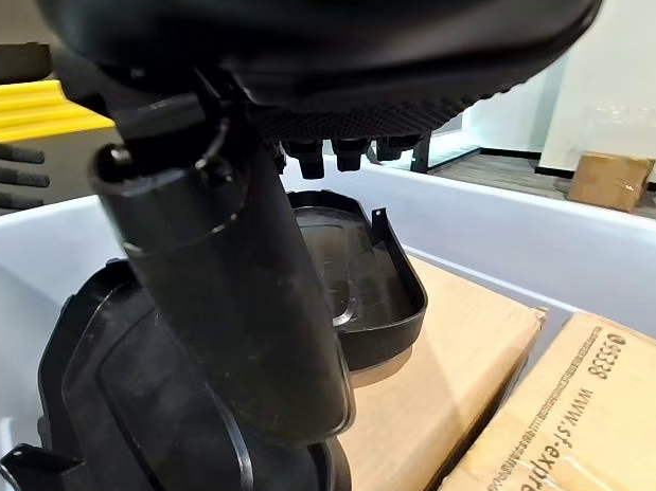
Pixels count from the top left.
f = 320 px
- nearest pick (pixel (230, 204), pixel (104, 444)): pixel (230, 204)
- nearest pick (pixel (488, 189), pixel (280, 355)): pixel (280, 355)
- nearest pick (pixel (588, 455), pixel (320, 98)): pixel (320, 98)
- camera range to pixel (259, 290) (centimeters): 6.7
